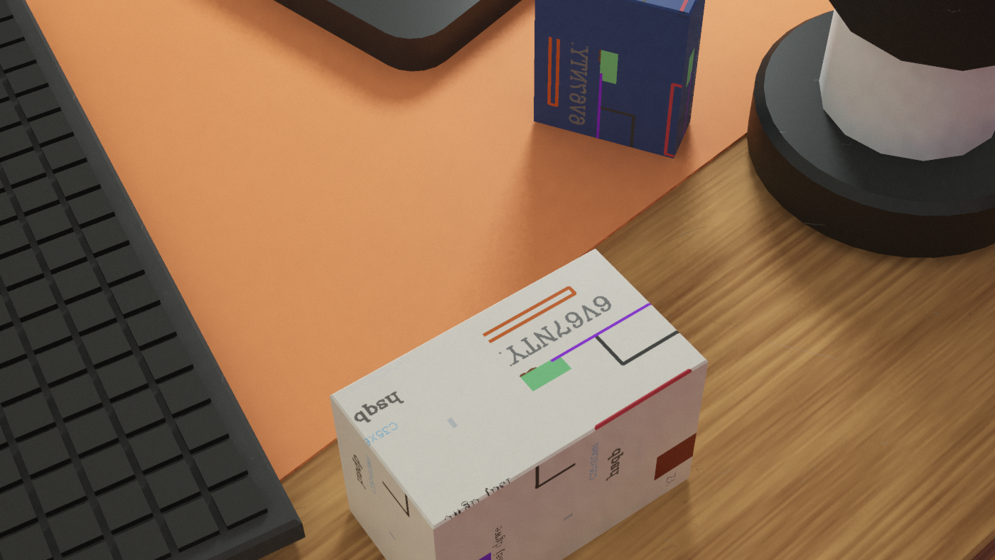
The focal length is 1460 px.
Can you tell how far the box near (523, 423) is from the camera?
19.3 inches
How far do you reckon the surface at (883, 482) is from the box near (523, 423)?
6.4 inches
Tell me the distance from the viewpoint to the surface at (569, 0).
24.7 inches
